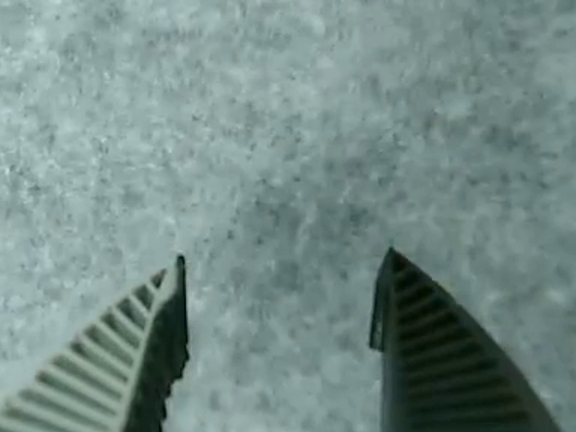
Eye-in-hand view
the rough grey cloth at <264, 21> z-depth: 14.3 centimetres.
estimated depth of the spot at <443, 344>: 10.6 centimetres.
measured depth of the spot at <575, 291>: 15.2 centimetres.
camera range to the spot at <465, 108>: 14.8 centimetres.
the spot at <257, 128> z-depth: 14.5 centimetres.
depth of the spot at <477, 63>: 14.8 centimetres.
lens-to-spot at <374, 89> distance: 14.6 centimetres.
